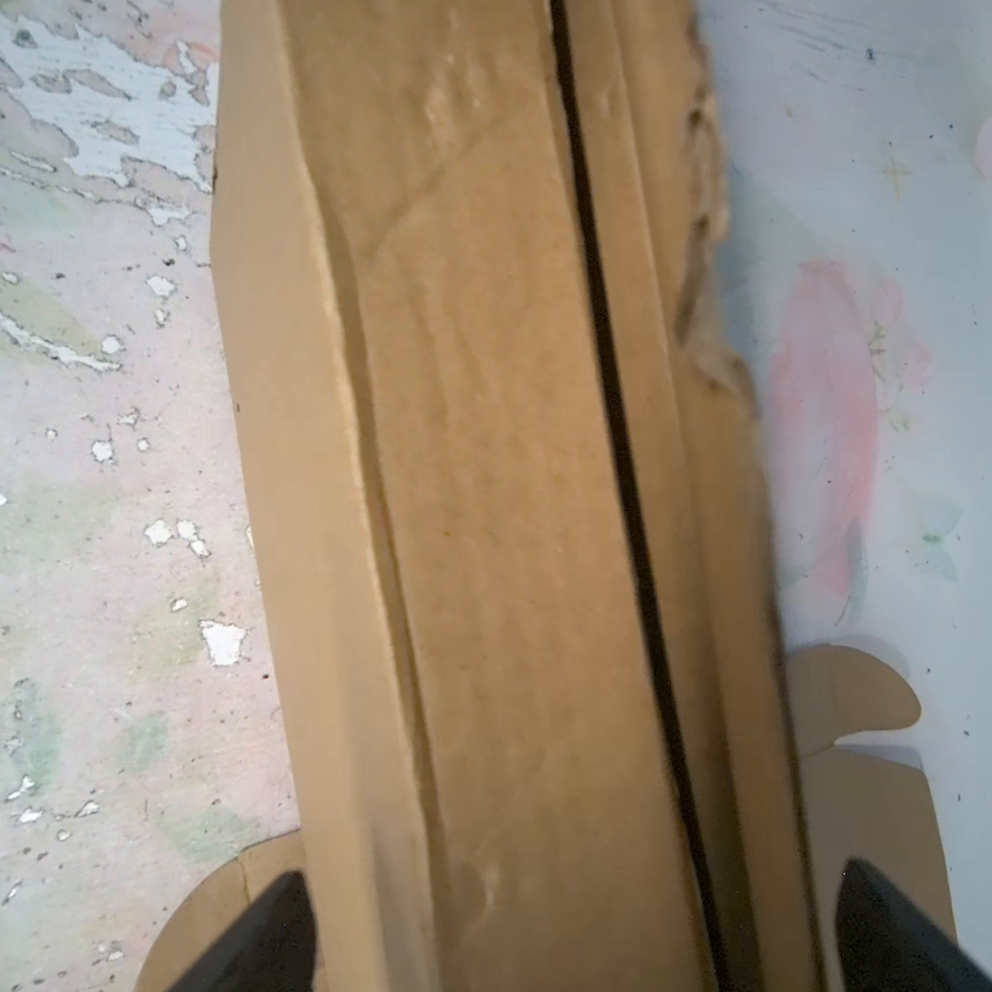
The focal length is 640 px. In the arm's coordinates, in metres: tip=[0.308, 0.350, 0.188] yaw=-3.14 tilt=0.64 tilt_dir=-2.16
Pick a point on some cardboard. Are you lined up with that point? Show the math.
Cardboard: at (521, 610)
Spot straight below the gripper: (389, 693)
Offset right in the picture ≈ -0.006 m (measured parallel to the ground, though from here the point appears right of the landing spot)
Offset up in the picture ≈ 0.040 m
Picture right, in the arm's axes = (cos(yaw), sin(yaw)) = (cos(-3.14), sin(-3.14)) = (-1.000, -0.002)
Picture up, in the arm's axes = (-sin(yaw), cos(yaw)) = (0.002, -1.000)
Move = offset right × picture right + offset up × picture up = -0.006 × (-1.000, -0.002) + 0.040 × (0.002, -1.000) = (0.006, -0.040) m
New position = tip + move = (0.308, 0.350) + (0.006, -0.040) = (0.314, 0.310) m
Distance to move = √(0.006² + (-0.040)²) = 0.040 m
Lined up (within 0.02 m)? 0.040 ≥ 0.02, so no
